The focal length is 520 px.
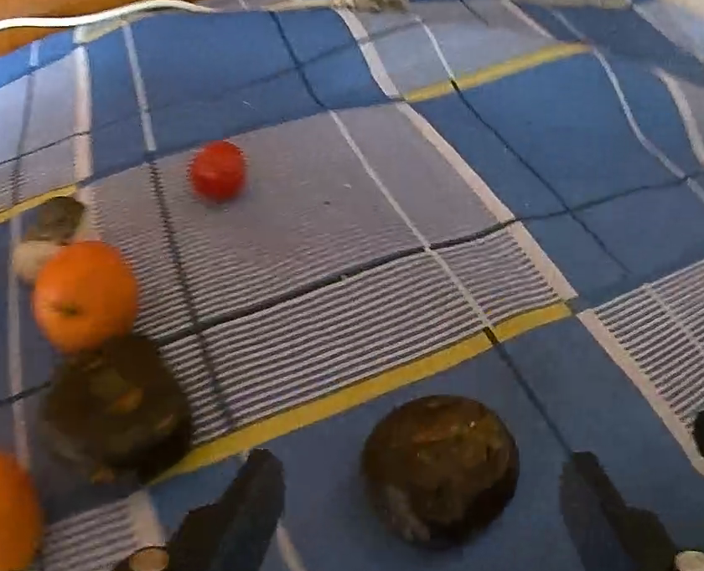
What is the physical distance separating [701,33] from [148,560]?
1.976ft

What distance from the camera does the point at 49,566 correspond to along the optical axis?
0.400 feet

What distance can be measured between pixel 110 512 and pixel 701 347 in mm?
226

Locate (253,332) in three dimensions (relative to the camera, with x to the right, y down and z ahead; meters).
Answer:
(-0.035, 0.016, 0.179)

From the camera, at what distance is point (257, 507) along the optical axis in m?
0.089

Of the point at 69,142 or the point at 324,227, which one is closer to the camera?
the point at 324,227

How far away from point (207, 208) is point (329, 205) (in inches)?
2.12

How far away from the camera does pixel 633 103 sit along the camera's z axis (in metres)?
0.270

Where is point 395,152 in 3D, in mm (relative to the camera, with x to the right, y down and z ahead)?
(20, -64, 244)

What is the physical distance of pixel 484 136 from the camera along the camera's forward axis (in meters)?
0.257

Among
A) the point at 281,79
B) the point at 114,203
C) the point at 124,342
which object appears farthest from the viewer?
the point at 281,79

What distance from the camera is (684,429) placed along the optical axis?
0.151m

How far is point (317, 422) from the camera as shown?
0.516ft

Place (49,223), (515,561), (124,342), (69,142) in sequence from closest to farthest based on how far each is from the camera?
(515,561) → (124,342) → (49,223) → (69,142)

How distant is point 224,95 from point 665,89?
269 mm

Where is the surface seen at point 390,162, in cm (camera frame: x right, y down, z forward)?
(1.8, -5.8, 23.9)

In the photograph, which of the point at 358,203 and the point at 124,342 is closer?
the point at 124,342

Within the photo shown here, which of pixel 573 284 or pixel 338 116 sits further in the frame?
pixel 338 116

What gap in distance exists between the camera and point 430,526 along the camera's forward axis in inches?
4.73

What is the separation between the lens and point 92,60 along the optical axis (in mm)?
295

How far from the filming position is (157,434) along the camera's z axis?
0.133 metres

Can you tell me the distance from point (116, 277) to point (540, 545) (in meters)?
0.158

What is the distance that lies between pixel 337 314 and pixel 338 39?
0.608ft
